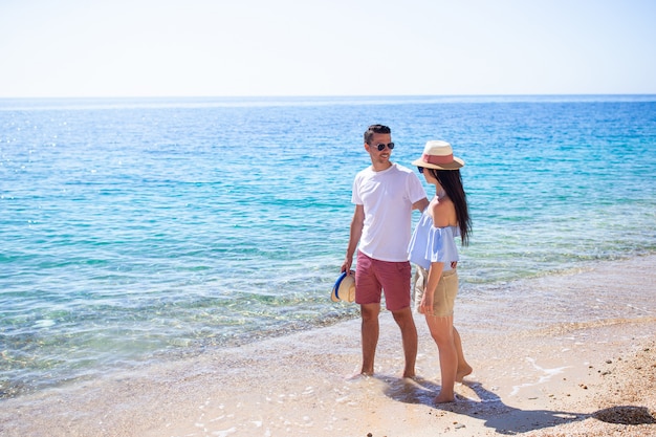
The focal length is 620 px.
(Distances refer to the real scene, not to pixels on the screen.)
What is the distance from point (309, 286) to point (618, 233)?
6760mm

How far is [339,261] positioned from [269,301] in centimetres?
231

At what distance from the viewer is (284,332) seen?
22.9 feet

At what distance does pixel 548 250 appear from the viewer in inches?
415

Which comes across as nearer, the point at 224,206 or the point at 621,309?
the point at 621,309

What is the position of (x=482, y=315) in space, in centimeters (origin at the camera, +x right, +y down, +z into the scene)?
(180, 113, 726)

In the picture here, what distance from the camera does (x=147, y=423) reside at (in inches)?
194

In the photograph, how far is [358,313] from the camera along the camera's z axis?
754 cm

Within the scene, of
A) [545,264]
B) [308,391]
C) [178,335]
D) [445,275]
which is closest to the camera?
[445,275]

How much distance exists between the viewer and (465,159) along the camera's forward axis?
98.6 feet

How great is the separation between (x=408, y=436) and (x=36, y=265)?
7919mm

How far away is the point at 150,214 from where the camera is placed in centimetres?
1523

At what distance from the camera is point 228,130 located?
57.5m

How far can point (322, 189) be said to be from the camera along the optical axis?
64.1 ft

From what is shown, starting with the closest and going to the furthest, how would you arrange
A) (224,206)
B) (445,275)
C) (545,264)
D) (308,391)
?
(445,275), (308,391), (545,264), (224,206)

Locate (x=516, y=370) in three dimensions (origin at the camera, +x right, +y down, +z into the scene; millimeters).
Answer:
(1680, 1357, 5566)

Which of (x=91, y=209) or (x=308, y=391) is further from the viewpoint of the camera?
(x=91, y=209)

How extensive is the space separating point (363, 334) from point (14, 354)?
3.70 metres

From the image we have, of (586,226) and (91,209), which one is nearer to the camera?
(586,226)

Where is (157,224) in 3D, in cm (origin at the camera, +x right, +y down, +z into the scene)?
(-377, 14, 1381)

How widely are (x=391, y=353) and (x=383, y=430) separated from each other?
5.43 ft

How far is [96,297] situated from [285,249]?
11.9ft

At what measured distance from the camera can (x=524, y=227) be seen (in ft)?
41.9
